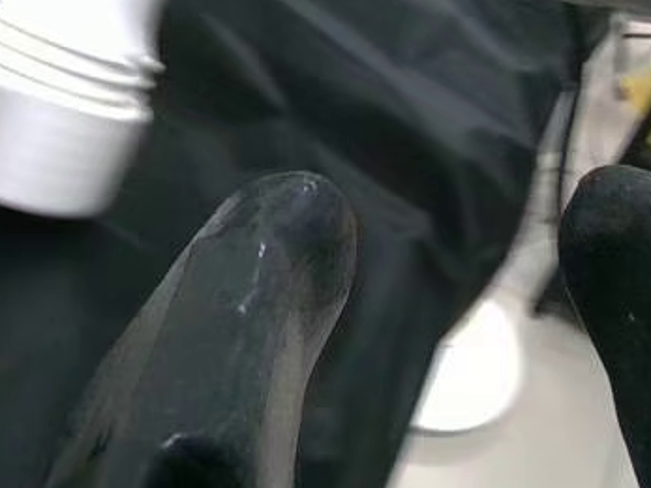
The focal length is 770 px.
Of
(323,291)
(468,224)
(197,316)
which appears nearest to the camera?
(197,316)

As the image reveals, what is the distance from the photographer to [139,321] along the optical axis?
71mm

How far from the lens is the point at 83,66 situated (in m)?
0.22

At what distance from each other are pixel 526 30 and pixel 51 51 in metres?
0.30

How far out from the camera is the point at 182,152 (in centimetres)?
27.5

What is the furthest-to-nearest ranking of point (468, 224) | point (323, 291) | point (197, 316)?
point (468, 224), point (323, 291), point (197, 316)

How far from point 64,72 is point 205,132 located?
0.241ft

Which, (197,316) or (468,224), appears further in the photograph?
(468,224)

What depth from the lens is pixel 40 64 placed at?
0.716 feet

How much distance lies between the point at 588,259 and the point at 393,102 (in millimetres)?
254

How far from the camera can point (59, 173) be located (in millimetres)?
230

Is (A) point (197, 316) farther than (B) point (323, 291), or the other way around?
(B) point (323, 291)

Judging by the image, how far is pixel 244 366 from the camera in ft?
0.21

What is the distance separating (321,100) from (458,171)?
0.07 metres

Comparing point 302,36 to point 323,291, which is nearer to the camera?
point 323,291

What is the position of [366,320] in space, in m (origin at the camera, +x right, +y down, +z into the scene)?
(0.014, 0.024, 0.250)

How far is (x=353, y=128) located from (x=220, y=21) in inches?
3.30

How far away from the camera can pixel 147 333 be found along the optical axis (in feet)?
0.22

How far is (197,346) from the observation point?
64 mm

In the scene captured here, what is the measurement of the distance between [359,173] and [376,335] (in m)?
0.08

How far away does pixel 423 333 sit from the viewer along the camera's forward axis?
27.2 cm

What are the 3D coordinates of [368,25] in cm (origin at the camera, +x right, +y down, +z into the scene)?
(2.2, -11.1, 37.7)

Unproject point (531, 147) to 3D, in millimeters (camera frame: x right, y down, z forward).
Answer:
(103, -48, 369)
